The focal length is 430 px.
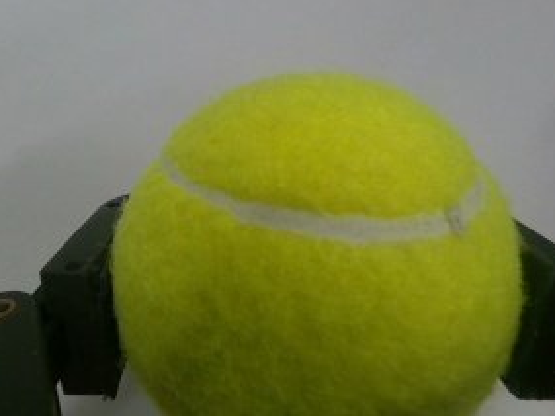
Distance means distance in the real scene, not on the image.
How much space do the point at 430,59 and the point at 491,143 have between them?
0.048 meters

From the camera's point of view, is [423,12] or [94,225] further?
[423,12]

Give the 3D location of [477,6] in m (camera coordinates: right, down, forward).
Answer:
(0.104, -0.105, 0.229)

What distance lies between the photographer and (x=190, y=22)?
173 mm

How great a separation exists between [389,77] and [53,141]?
5.56 inches

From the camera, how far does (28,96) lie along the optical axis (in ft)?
0.464

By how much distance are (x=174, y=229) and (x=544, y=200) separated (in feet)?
0.640

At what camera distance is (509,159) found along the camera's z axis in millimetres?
196

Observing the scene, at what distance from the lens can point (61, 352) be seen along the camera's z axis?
70 mm

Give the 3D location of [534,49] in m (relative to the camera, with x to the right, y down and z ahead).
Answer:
(0.133, -0.082, 0.229)

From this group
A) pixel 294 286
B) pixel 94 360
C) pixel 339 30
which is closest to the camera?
pixel 294 286

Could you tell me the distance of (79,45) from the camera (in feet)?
0.506

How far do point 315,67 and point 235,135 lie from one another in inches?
5.78

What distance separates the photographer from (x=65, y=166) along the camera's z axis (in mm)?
136

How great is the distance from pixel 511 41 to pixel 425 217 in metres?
0.228

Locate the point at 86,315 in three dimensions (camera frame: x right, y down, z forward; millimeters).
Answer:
(-32, 18, 69)

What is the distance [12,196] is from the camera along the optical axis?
0.128 m

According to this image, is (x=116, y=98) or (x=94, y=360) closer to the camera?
(x=94, y=360)

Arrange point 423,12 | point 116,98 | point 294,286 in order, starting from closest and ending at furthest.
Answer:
point 294,286 < point 116,98 < point 423,12

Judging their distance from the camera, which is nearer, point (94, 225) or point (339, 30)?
point (94, 225)

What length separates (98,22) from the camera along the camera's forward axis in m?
0.160

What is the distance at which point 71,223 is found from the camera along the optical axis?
0.428 feet
